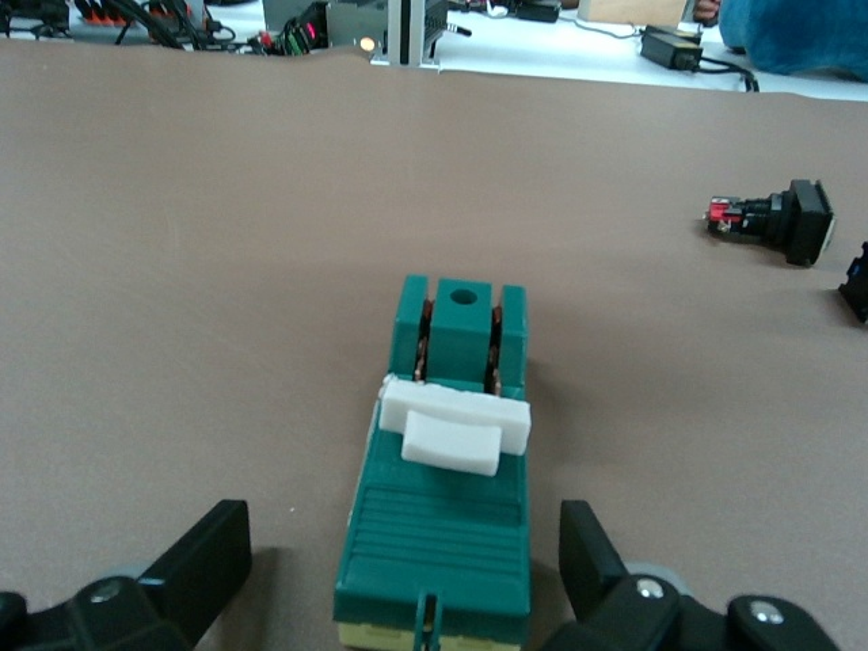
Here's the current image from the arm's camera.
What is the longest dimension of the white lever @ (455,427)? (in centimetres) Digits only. 3.8
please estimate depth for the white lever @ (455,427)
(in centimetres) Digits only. 13.0
